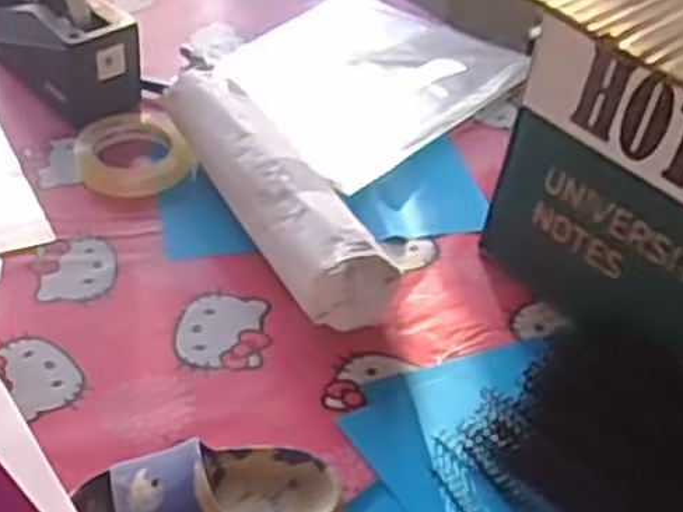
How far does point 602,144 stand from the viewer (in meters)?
0.672

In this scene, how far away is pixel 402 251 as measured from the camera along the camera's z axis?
2.645ft

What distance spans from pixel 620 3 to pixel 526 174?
23.6 cm

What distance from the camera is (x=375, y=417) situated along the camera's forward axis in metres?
0.653

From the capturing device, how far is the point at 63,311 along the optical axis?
2.302ft

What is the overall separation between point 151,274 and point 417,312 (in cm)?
21.1

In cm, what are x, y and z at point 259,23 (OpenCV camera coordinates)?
(-10.6, -28.3, 116.3)

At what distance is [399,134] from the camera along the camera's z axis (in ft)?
3.368

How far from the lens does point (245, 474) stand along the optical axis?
1.901ft

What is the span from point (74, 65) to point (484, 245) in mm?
403

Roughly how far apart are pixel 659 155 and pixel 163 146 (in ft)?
1.335

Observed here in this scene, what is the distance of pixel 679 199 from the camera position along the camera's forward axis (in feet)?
2.099

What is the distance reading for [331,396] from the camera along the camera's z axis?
66.2 cm

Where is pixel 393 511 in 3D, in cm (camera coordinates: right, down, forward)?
(3.1, 16.2, 59.9)

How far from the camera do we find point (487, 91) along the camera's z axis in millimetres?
1007

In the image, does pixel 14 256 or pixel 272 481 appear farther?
pixel 14 256

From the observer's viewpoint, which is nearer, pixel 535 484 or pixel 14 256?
pixel 535 484

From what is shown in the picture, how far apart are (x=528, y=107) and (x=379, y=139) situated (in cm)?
33.1

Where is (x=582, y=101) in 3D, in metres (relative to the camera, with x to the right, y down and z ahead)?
(0.149, -0.099, 0.672)

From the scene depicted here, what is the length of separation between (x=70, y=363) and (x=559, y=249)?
0.363 m

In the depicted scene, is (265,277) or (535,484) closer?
(535,484)
